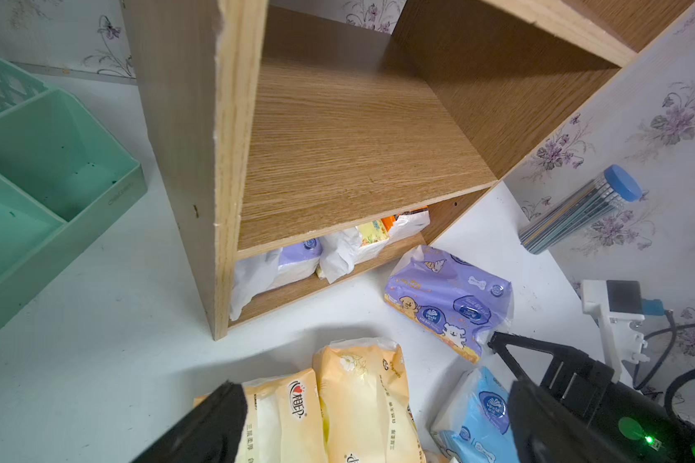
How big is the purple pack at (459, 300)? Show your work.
True span ≈ 13.2 cm
Endpoints: (401, 259), (496, 326)
Apparent span = √((496 − 401)² + (326 − 259)²) = 116 px
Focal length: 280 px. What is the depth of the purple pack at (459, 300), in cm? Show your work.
Depth = focal length × true span ÷ apparent span = 280 × 13.2 ÷ 116 = 31.9 cm
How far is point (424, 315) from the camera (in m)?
0.343
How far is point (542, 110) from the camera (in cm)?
28.6
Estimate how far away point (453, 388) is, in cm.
37.6
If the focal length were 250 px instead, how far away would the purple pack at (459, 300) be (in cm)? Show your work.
Depth = focal length × true span ÷ apparent span = 250 × 13.2 ÷ 116 = 28.4 cm
